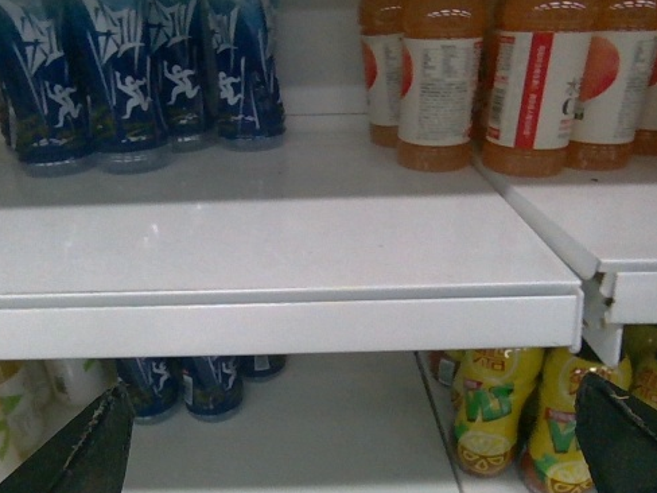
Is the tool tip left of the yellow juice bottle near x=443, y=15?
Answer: yep
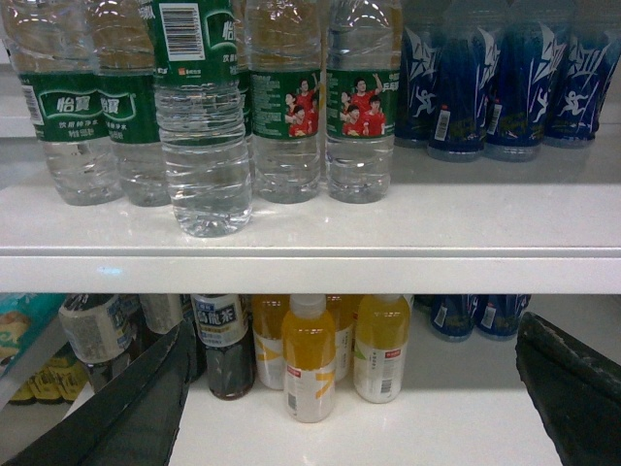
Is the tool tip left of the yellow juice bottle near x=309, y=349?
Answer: nope
